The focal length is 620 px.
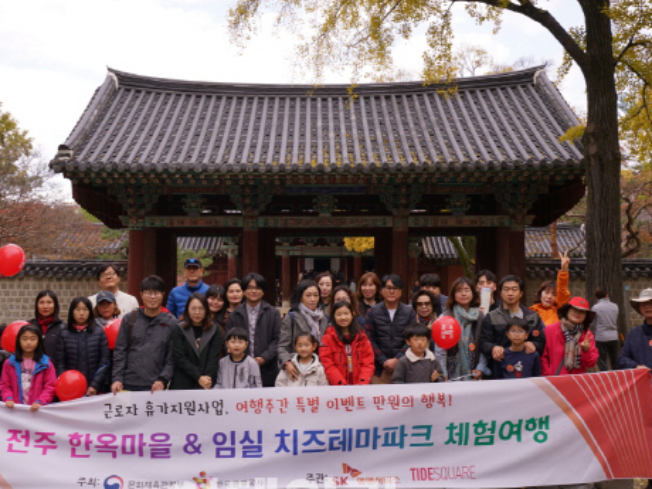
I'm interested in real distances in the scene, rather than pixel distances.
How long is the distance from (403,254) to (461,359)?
5.48m

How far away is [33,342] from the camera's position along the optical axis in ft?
17.2

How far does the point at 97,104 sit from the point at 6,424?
8863 mm

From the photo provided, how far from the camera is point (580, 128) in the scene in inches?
347

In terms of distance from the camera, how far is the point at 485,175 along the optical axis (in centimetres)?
1076

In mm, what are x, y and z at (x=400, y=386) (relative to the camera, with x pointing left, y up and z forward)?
(-625, -1203, 5315)

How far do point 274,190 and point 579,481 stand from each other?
7531 millimetres

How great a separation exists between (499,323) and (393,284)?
110 centimetres

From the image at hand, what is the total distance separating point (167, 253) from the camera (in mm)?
12259

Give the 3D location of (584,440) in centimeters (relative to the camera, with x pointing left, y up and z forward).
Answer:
(-218, -166, 542)

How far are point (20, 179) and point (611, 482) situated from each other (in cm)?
2781

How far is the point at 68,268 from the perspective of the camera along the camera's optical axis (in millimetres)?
15384

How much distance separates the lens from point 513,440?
5380mm

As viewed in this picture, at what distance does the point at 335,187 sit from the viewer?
11.8 meters

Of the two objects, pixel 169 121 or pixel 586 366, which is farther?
pixel 169 121

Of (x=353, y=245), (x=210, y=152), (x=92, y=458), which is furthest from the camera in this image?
(x=353, y=245)

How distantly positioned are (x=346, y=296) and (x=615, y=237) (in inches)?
166

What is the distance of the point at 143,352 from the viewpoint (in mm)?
5475

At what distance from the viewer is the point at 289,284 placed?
29.6 meters

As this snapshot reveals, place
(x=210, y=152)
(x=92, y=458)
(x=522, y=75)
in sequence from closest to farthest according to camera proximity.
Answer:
(x=92, y=458) → (x=210, y=152) → (x=522, y=75)

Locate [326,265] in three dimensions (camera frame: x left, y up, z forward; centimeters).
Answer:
(0, -118, 3451)

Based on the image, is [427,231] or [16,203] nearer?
[427,231]
